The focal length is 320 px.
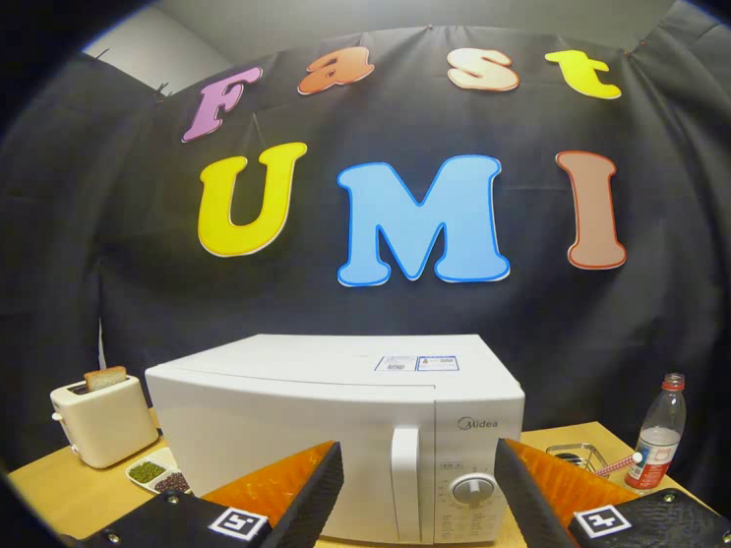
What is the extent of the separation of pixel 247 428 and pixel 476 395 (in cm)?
19.9

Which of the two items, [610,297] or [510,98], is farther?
[510,98]

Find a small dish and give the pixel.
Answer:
(157, 474)

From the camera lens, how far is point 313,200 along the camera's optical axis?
69.6cm

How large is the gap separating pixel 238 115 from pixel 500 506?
110.3 cm

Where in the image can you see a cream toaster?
[103, 419]

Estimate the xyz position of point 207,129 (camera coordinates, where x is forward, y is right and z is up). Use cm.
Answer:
(80.9, -50.6, 52.3)

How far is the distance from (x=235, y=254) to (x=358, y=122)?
449mm

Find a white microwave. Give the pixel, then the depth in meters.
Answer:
(298, 424), 0.229 meters

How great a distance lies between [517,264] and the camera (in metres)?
0.57

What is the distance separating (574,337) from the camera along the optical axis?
51.8 cm

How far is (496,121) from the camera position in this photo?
609mm

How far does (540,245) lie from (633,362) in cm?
34.5

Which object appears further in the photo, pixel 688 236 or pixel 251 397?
pixel 688 236

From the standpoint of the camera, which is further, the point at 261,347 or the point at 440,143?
the point at 440,143

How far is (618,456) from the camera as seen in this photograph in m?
0.31

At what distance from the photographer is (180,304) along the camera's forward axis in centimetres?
72.5

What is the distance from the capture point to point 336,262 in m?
0.67

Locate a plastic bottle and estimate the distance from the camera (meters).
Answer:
[659, 434], 0.198 meters

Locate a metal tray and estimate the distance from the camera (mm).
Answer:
[578,456], 290 mm

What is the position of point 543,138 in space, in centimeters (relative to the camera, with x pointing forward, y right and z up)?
(57.4, 36.6, 36.3)

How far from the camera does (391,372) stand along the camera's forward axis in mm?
273
